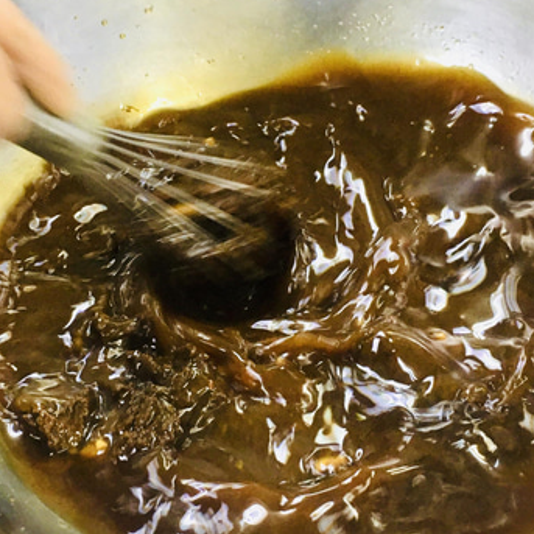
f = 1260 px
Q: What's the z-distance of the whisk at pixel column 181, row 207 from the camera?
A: 20.7in
